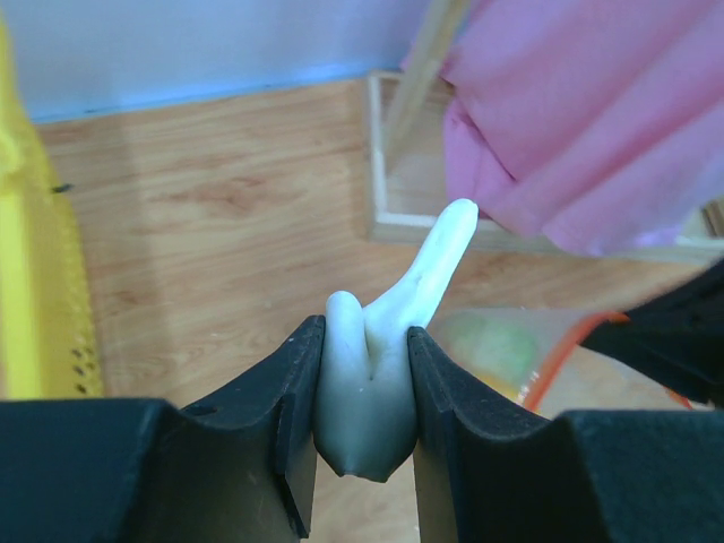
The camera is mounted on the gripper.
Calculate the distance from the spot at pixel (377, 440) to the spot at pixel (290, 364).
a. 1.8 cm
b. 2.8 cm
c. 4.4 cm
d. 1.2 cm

b. 2.8 cm

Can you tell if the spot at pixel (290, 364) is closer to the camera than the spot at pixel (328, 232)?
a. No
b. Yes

b. Yes

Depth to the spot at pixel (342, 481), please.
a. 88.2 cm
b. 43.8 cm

b. 43.8 cm

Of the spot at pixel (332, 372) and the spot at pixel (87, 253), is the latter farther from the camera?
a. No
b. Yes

b. Yes

